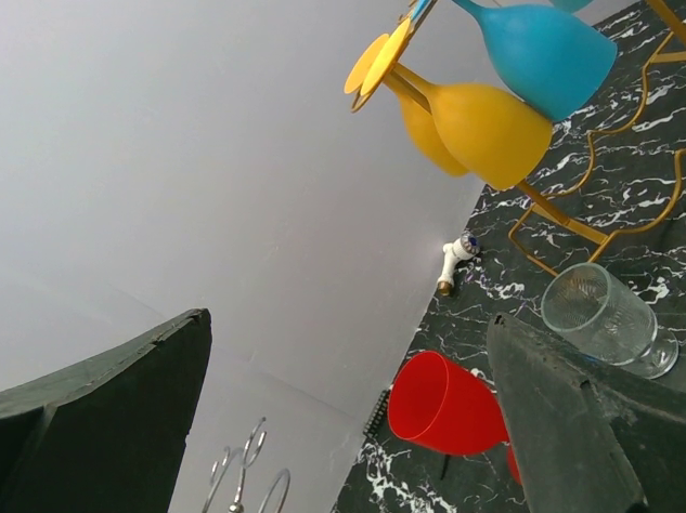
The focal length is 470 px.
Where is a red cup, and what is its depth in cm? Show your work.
Pixel: (444, 408)
Opposite edges: (437, 450), (465, 370)
Span in pixels = sqrt((465 - 437)**2 + (450 - 370)**2) = 85 px
Physical span ~ 7.3 cm
Depth = focal length * physical span / span in pixels = 470 * 7.3 / 85 = 40.4 cm
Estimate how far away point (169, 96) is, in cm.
65.0
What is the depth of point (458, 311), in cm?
72.4
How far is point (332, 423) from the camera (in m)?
0.735
